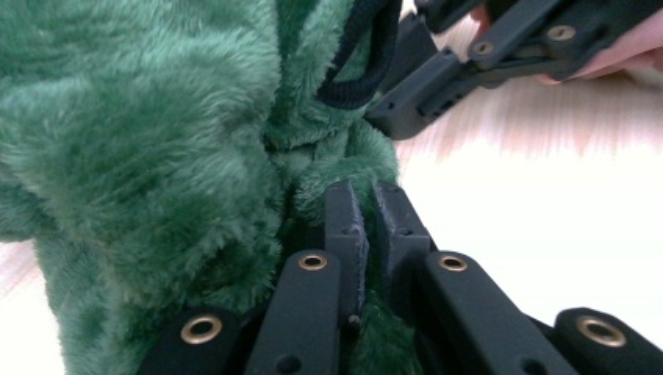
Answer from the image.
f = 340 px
[request] Can you measure the spot at pixel [155, 196] to the spot at pixel [510, 110]? (Unit: millimeters)
[reply] 176 mm
[request] Need to know the nearer one: the spot at pixel [421, 71] or the spot at pixel [164, 49].
[reply] the spot at pixel [164, 49]
[request] need distance the spot at pixel [421, 71] to the spot at pixel [94, 288]
(Unit: millimeters)
[reply] 118 mm
